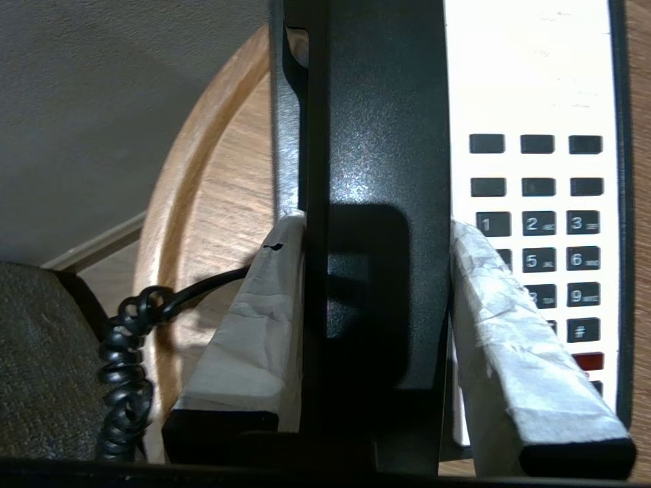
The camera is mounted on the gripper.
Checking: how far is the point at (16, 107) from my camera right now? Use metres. 0.336
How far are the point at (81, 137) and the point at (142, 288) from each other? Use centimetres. 29.5
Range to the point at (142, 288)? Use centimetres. 20.0
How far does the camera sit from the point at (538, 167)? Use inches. 7.4
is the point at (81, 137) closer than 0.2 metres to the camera No
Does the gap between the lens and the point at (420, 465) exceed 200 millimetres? No
